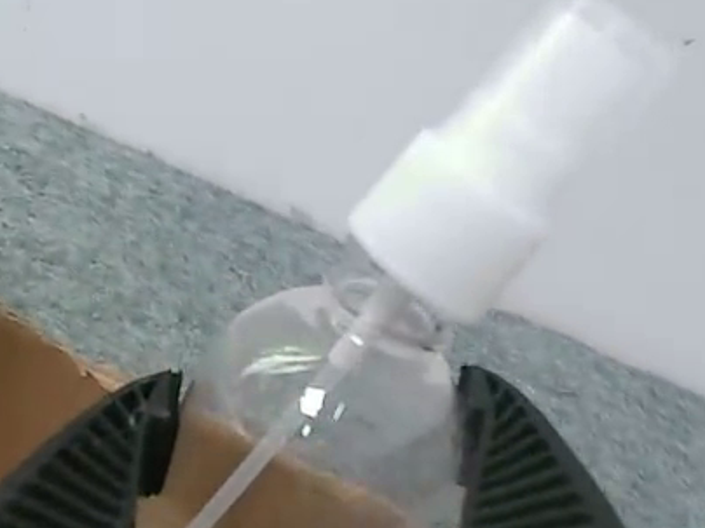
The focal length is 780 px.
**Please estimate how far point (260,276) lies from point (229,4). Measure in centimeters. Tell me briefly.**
Best guess: 10 cm.

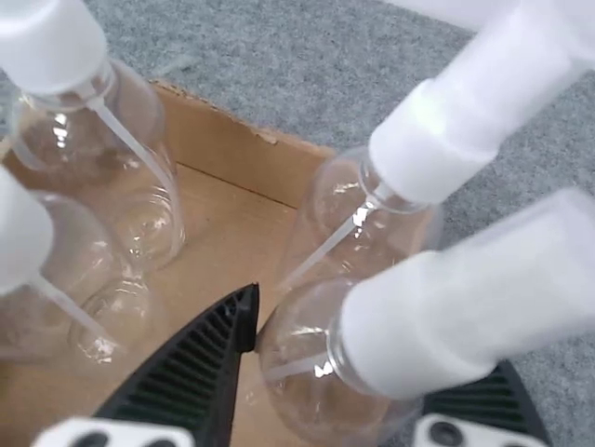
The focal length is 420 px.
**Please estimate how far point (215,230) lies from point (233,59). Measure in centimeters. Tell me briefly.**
Best guess: 17 cm.

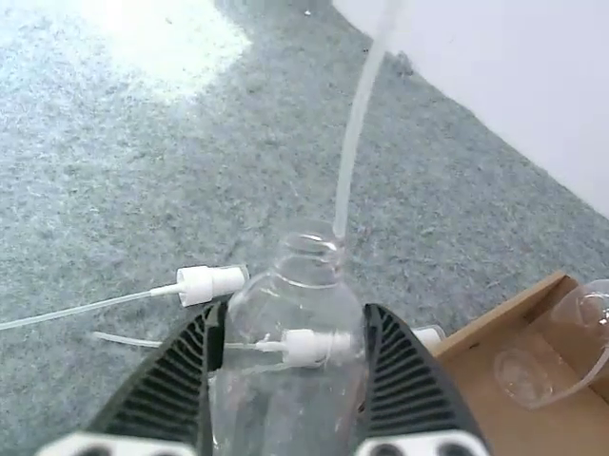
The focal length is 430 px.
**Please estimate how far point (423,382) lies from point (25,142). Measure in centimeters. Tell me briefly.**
Best guess: 33 cm.

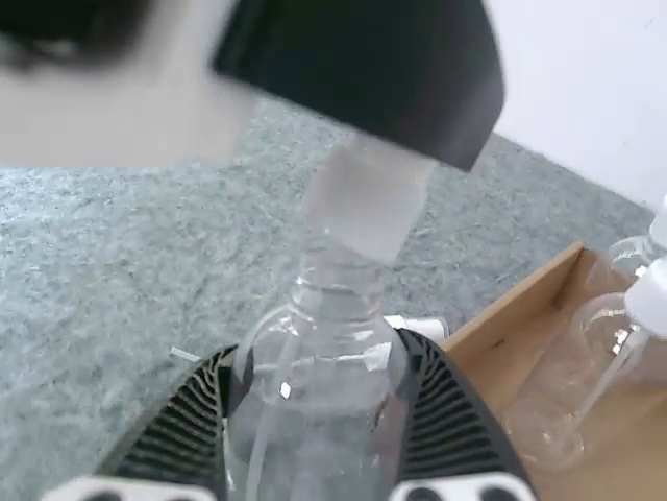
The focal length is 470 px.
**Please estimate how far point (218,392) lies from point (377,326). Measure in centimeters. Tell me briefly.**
Best guess: 4 cm.

